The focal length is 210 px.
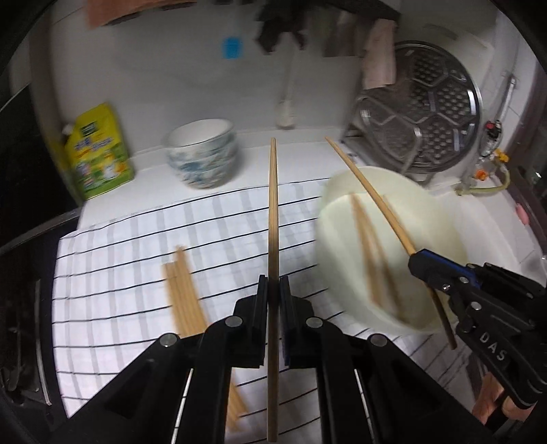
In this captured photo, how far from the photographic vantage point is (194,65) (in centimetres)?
26.7

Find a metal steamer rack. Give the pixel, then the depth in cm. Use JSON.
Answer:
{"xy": [424, 109], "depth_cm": 29.0}

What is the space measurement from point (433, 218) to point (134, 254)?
20.47 inches

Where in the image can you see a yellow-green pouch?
[97, 150]

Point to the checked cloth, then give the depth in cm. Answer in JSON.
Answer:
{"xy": [130, 260], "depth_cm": 25.2}

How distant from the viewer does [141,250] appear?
0.865ft

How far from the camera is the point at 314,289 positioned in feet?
0.883

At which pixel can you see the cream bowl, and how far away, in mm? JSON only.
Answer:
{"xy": [441, 239], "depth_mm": 303}

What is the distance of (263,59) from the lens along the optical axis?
303 mm

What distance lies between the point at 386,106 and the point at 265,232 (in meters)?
0.378

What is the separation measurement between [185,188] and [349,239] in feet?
0.962

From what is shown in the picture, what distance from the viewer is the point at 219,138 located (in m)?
0.280

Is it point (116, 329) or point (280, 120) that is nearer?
point (116, 329)

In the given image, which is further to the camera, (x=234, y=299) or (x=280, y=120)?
(x=280, y=120)

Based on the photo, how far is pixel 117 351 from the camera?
0.174 metres

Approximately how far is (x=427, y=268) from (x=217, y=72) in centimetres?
42.1

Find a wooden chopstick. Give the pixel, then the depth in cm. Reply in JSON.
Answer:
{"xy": [272, 212], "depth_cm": 15.0}

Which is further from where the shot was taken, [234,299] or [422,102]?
[422,102]

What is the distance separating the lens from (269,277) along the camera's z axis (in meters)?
0.123

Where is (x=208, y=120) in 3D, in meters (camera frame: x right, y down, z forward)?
(-0.118, -0.196, 0.330)

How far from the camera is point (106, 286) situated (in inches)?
8.71

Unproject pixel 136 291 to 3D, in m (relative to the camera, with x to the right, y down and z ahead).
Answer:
(-0.184, 0.085, 0.229)
